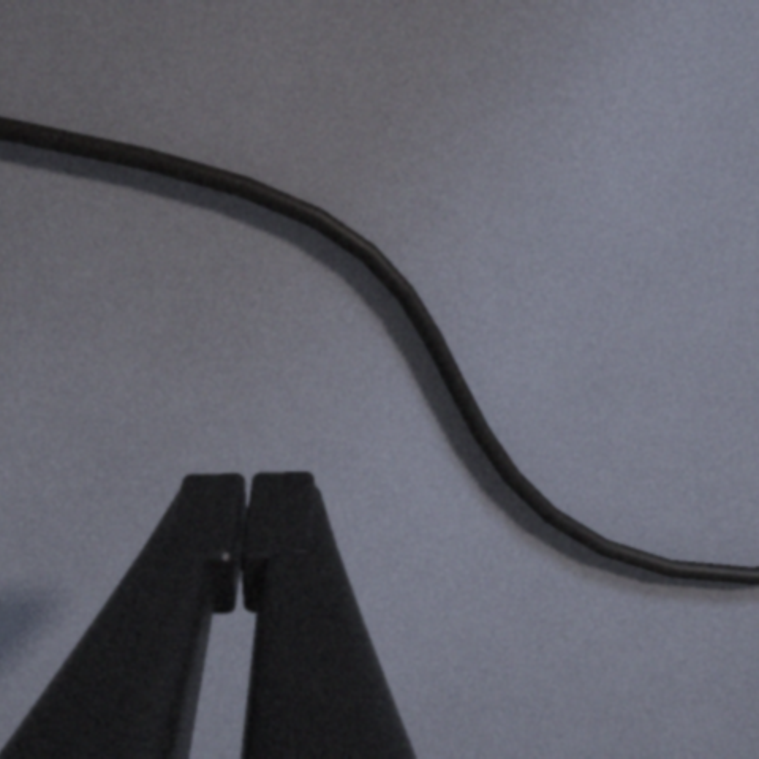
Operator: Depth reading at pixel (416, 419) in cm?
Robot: 15.5 cm
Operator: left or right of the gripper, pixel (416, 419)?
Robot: right
